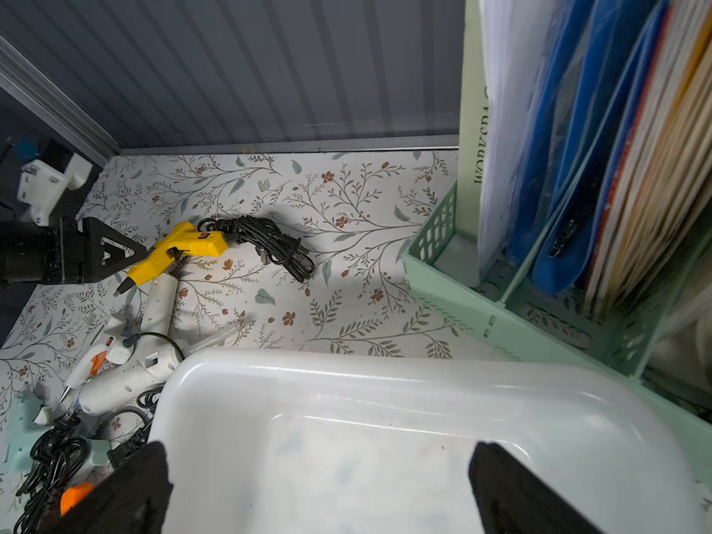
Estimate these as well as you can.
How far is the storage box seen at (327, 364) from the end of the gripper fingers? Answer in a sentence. The distance separating the storage box seen at (327, 364) from the fingertips is 4.9 inches.
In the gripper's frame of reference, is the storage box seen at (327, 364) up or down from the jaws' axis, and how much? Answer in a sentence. The up/down move of the end effector in its own frame that lines it up with the storage box seen at (327, 364) is 2.3 inches down.
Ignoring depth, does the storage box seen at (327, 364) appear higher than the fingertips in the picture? Yes.
